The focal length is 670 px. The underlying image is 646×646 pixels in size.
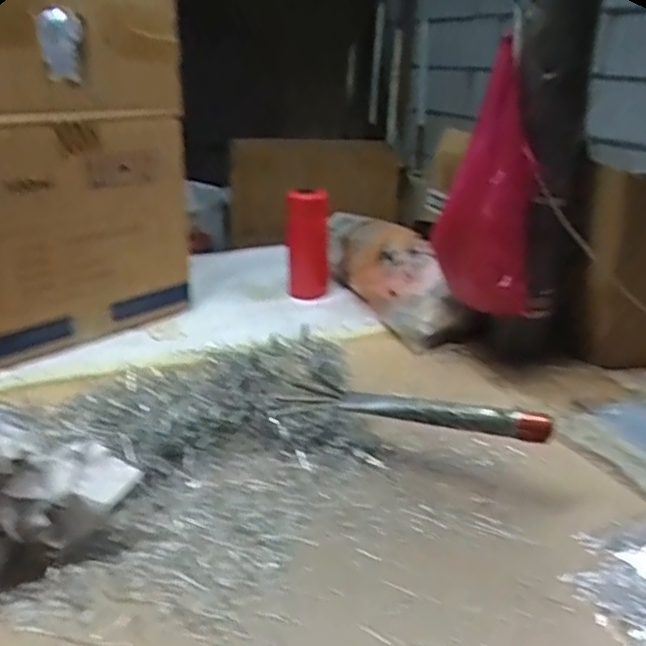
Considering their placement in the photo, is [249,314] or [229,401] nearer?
[229,401]

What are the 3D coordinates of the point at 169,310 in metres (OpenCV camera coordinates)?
(-0.234, -0.019, 1.017)

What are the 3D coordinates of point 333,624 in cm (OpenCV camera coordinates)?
(0.8, 21.6, 47.7)

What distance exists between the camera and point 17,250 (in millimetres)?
810

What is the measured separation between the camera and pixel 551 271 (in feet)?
2.83

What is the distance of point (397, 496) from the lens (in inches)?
24.06

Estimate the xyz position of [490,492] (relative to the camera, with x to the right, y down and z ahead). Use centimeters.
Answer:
(15.7, 15.9, 62.5)

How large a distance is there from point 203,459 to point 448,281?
39.5cm

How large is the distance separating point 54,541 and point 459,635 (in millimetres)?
315

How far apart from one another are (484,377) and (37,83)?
640 millimetres

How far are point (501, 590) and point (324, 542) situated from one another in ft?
0.47

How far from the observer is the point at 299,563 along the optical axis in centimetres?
53.3

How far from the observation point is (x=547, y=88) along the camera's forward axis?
73.5 cm

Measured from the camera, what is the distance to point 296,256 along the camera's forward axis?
1.07m

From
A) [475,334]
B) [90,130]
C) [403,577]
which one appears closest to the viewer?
[403,577]

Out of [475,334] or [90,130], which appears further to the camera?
[475,334]

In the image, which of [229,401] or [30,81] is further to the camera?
[30,81]

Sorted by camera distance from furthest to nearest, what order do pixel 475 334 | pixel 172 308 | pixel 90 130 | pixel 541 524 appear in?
pixel 172 308, pixel 475 334, pixel 90 130, pixel 541 524

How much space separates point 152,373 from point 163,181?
374mm

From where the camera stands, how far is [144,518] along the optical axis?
57.1 centimetres

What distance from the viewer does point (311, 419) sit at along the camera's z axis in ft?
2.24

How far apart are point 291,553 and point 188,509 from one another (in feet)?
0.34

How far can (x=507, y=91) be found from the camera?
772 mm
